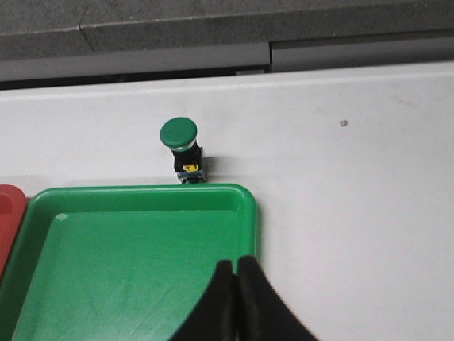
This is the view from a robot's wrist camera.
In this view, are the fingertips located to the left of the red tray @ <3, 202>? Reply YES or NO.
=> NO
Is the green button to be moved right or left in the image to line up with the gripper, which stays still?
=> Right
Does a 30 in forward stroke of the gripper leave the fingertips short of the red tray @ <3, 202>? Reply YES or NO.
=> NO
do the fingertips undershoot the green button when the gripper goes 28 in forward? Reply YES or NO.
=> NO
